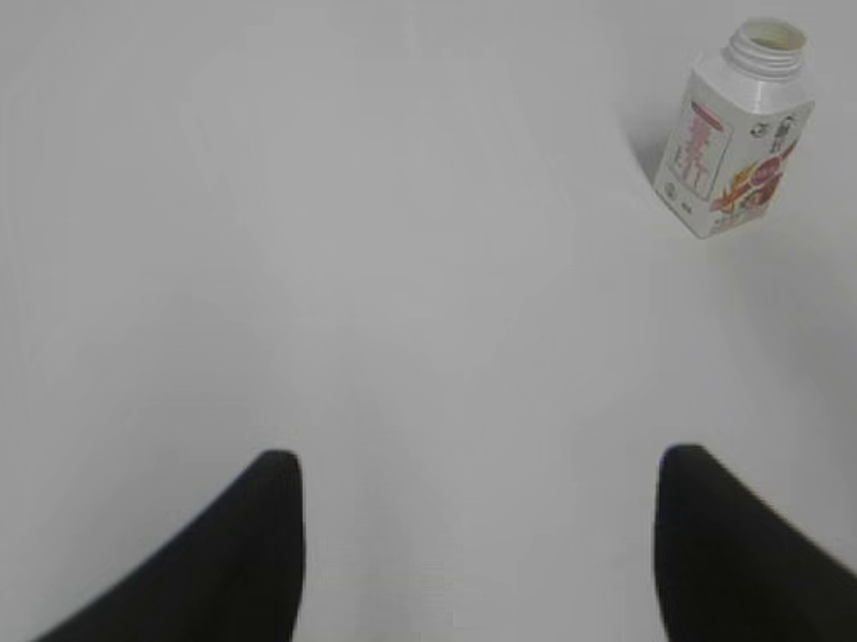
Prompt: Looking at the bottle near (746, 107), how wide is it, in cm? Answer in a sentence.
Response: The breadth of the bottle near (746, 107) is about 6.4 centimetres.

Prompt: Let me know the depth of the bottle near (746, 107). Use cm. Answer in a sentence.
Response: The camera is separated from the bottle near (746, 107) by 42.1 centimetres.

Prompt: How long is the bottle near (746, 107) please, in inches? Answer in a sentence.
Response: At its longest, the bottle near (746, 107) measures roughly 5.0 inches.

